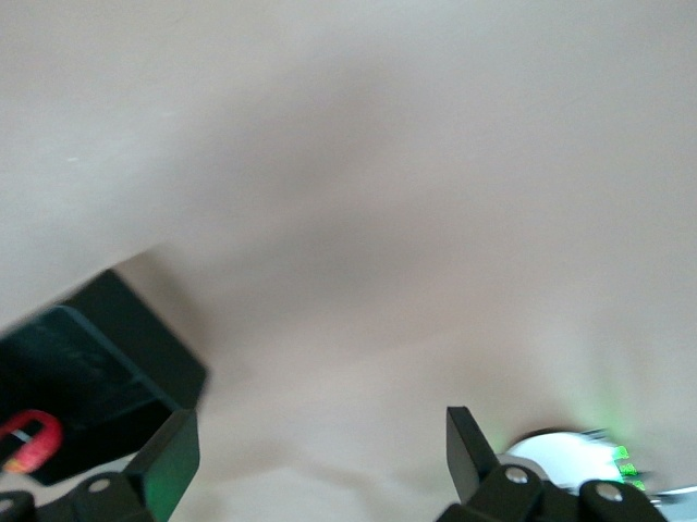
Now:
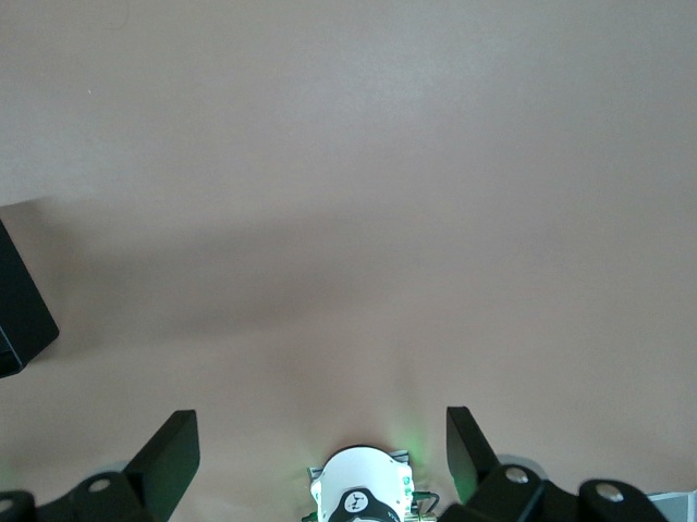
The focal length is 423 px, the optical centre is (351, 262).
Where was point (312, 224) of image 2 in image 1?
[468, 211]
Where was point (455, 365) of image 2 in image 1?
[662, 337]
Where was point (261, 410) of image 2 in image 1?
[430, 409]
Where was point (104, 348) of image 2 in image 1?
[255, 377]
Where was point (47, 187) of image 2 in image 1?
[152, 232]
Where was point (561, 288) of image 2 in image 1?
out of view
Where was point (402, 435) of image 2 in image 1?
[596, 413]
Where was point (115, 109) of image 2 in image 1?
[200, 125]
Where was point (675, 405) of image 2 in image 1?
out of view
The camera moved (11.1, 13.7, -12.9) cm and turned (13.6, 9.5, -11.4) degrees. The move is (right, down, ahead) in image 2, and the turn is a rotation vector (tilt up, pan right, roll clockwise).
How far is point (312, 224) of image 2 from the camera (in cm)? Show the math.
Match in image 1: (468, 211)
Lens distortion: small
With the camera's turn undone = (468, 211) rotated by (-13.6, -9.5, 11.4) degrees = (393, 328)
Disparity in y = 328 − 224 = 104 px
Pixels from centre = 328 − 262 = 66 px
Depth = (focal length × move down − pixels from centre × move ahead) ÷ disparity = (423 × 13.7 − 66 × (-12.9)) ÷ 104 = (5795.1 − (-851.4)) ÷ 104 = 6646.5 ÷ 104 = 63.9 cm
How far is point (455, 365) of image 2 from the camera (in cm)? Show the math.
Match in image 1: (662, 337)
Lens distortion: small
With the camera's turn undone = (662, 337) rotated by (-13.6, -9.5, 11.4) degrees = (557, 488)
Disparity in y = 488 − 365 = 123 px
Pixels from centre = 488 − 262 = 226 px
Depth = (focal length × move down − pixels from centre × move ahead) ÷ disparity = (423 × 13.7 − 226 × (-12.9)) ÷ 123 = (5795.1 − (-2915.4)) ÷ 123 = 8710.5 ÷ 123 = 70.8 cm
